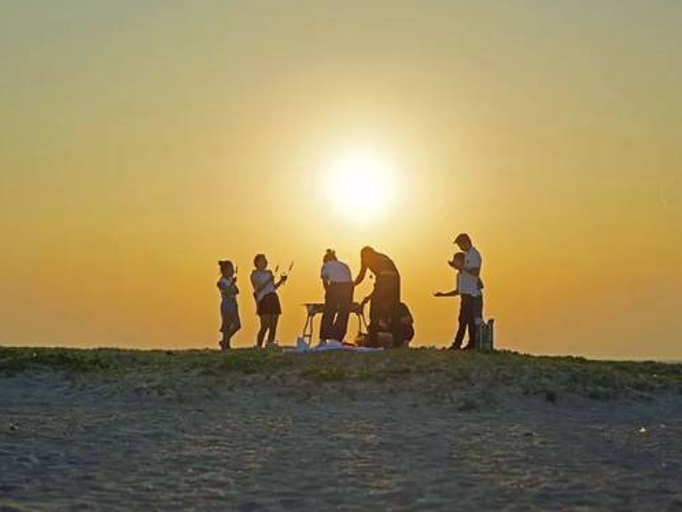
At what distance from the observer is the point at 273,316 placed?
26.9 m

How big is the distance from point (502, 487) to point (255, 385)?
9.59m

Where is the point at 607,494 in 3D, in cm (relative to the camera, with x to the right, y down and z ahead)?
(283, 254, 1114)

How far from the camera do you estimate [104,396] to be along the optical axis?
19972mm

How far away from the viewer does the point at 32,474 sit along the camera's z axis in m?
12.2

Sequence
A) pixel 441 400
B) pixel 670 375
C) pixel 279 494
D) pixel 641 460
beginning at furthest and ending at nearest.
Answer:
1. pixel 670 375
2. pixel 441 400
3. pixel 641 460
4. pixel 279 494

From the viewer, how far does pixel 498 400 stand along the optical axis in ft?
62.7

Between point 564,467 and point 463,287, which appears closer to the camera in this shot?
point 564,467

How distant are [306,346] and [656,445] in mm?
10799

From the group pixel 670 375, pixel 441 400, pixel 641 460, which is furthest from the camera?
pixel 670 375

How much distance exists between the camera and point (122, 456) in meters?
13.5

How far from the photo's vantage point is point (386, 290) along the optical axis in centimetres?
2429

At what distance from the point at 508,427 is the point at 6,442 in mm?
7514

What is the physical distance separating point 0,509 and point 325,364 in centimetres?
1179

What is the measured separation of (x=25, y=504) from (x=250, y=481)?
2568 millimetres

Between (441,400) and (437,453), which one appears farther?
(441,400)

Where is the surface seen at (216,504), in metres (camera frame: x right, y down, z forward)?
(-1.29, 2.56, 10.74)

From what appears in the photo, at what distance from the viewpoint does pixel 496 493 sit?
37.0 ft

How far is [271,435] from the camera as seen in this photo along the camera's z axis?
15302mm

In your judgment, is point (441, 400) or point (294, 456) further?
point (441, 400)

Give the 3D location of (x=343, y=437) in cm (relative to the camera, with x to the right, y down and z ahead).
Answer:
(4, 262, 1509)

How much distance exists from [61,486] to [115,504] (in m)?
1.13

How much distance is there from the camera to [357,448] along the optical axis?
14155 mm
